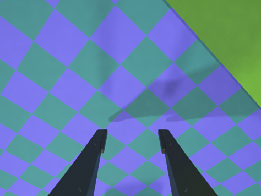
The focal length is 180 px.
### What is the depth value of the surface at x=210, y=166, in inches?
7.4

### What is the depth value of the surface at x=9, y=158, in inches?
7.3

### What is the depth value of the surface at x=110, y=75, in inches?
5.6

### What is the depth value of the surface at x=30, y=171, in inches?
7.6

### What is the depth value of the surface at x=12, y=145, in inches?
6.9

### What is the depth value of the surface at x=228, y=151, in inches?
7.1

